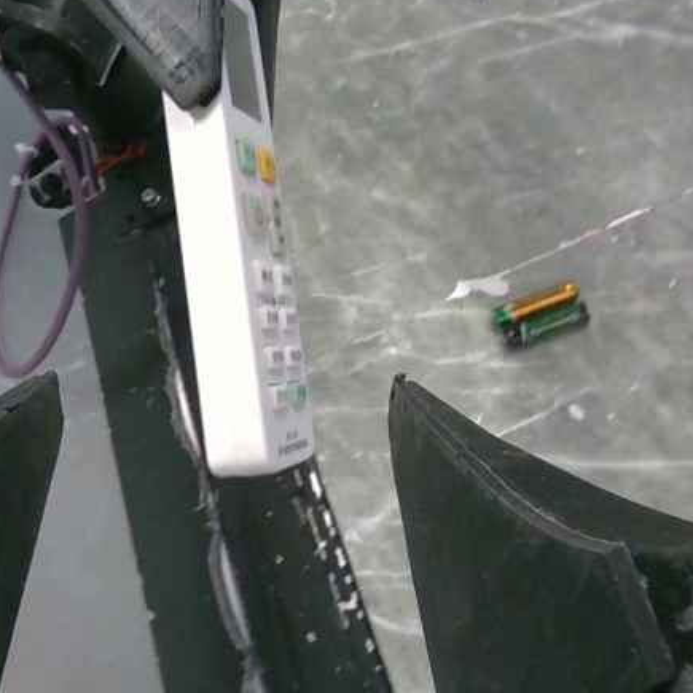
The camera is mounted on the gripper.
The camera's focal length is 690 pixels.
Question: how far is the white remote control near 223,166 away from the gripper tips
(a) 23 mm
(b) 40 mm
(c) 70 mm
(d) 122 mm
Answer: (c)

